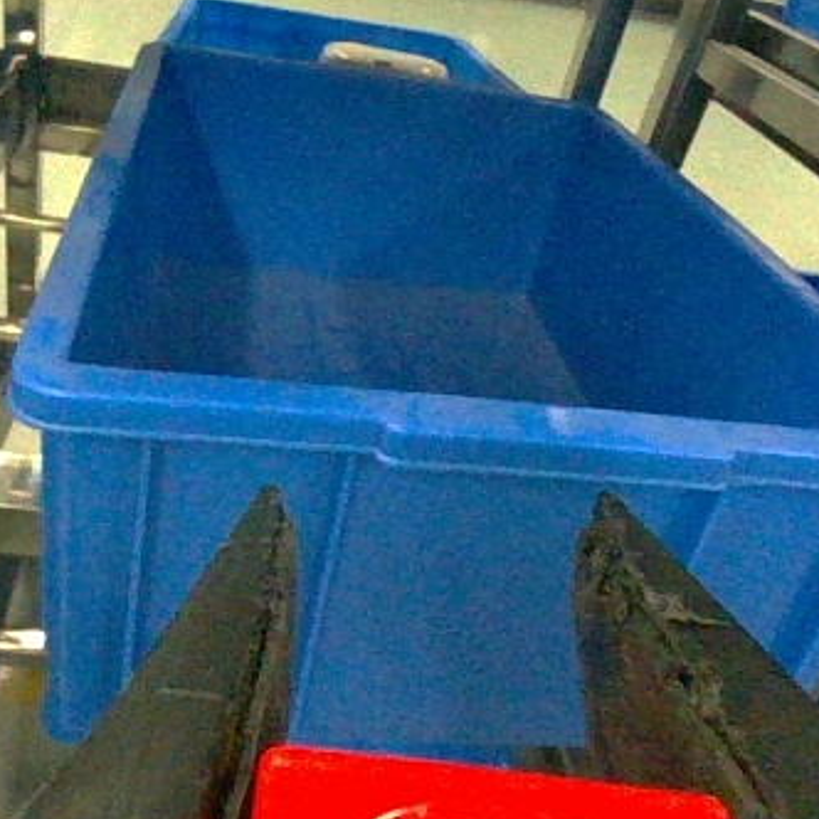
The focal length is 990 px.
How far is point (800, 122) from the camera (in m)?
0.90
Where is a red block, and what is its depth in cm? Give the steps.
Pixel: (489, 810)
Edges: (255, 806), (721, 806)
Size in pixels = 721 - 255 = 466 px
Real size ~ 3.3 cm
Depth = focal length * real size / size in pixels = 990 * 3.3 / 466 = 7.0 cm
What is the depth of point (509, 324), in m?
0.78
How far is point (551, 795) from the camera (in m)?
0.07
